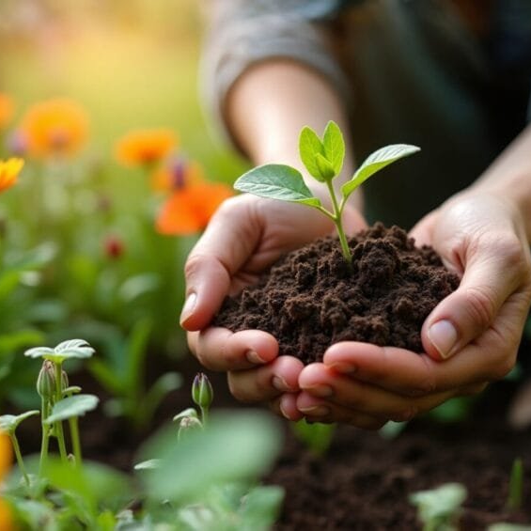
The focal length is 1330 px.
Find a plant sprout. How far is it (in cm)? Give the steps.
Location: (322, 171)
Edges: (236, 189), (418, 150)
Size in the image = √((418 − 236)² + (189 − 150)²) = 186 px
Actual size ≈ 8.0 cm
Distance from the camera = focal length × actual size ÷ size in the image = 1330 × 8.0 ÷ 186 = 57.2 cm
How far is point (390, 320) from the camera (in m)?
0.592
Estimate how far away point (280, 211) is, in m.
0.671
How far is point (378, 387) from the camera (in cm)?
57.7
